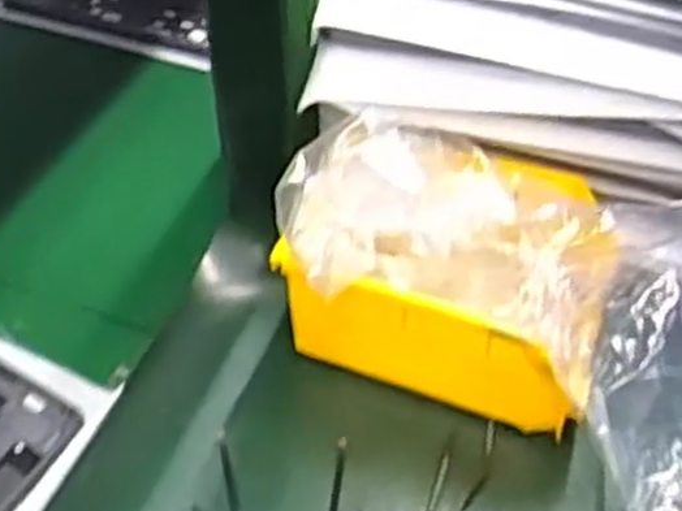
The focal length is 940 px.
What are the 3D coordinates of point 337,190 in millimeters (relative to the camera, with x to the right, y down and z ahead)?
(-2, -26, 373)

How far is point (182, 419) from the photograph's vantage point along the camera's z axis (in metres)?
0.440

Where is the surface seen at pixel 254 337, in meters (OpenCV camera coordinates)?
(-0.043, 0.039, 0.469)

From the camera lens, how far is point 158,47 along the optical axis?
0.658 metres

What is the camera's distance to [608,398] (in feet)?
1.319

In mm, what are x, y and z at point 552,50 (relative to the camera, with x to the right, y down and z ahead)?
(101, -100, 456)

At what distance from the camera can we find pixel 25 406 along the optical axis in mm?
445

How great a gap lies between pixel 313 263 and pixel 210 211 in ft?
0.577

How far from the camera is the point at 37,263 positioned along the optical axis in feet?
1.687

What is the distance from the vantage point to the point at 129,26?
0.682 meters

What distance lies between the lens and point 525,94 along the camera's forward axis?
46.2 cm

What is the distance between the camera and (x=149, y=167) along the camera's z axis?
56.2 cm

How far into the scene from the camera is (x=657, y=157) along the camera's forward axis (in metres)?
0.446
